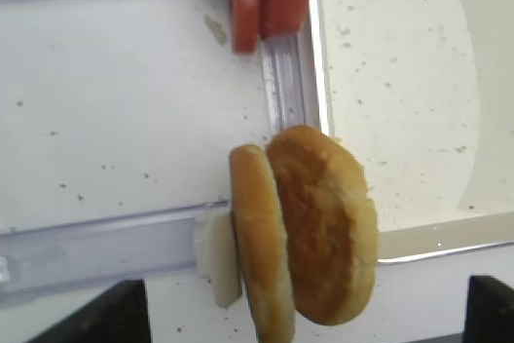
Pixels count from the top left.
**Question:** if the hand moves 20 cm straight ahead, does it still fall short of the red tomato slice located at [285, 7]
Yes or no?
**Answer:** no

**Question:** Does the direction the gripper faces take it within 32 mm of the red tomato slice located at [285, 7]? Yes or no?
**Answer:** no

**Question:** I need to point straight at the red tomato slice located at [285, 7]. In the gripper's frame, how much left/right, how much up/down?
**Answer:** 0.7 cm to the left, then 7.2 cm up

